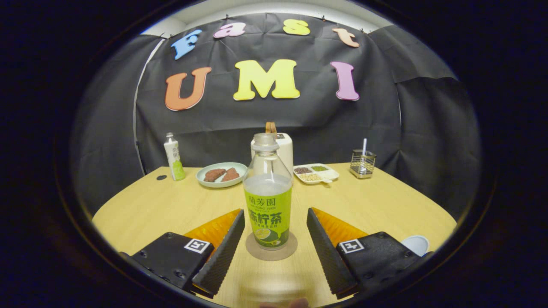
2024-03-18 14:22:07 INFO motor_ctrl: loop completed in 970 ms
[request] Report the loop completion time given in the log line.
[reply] The loop completed in 970 ms.
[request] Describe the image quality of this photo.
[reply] The photo is evenly lit but low in resolution, with strong fisheye distortion and a dark border around the edges.
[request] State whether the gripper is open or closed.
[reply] The gripper is open, with its two jaws apart.
[request] Looking at this photo, what's the depth of the brown handle near (x=270, y=128)? A rough figure will do.
[reply] Approximately 42 cm
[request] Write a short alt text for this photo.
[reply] A fisheye view of a gripper facing a bottle with a green label on a wooden table, with colourful letters on a black curtain behind.
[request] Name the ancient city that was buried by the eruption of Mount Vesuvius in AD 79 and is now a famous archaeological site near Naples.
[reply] The city was Pompeii.
